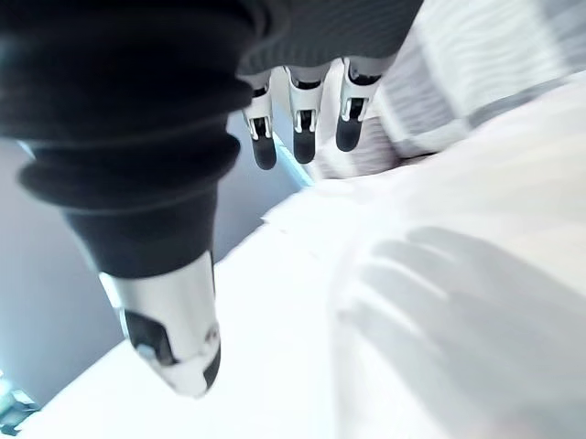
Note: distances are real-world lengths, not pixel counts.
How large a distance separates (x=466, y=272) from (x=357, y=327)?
80 millimetres

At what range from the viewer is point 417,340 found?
6.84 inches

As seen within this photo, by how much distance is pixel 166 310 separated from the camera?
2.88 inches

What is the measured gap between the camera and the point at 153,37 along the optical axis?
1.75 inches

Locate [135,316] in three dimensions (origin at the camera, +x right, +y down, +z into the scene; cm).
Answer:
(-3.6, 2.1, 7.3)

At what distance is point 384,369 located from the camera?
174 mm

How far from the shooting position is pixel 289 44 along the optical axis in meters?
0.074

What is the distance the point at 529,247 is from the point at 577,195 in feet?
0.175

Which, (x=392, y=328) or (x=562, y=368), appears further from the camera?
(x=392, y=328)

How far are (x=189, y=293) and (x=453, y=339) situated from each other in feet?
0.515

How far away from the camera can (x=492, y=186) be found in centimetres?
22.7

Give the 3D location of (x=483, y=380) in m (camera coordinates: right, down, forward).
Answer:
(0.100, 0.072, 0.141)

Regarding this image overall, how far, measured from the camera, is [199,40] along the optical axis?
1.89 inches

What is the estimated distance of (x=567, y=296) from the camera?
145 millimetres

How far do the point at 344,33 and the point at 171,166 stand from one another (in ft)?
0.192

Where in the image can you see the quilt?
[439,303]

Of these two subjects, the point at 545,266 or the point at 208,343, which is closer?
the point at 208,343

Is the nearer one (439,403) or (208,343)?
(208,343)
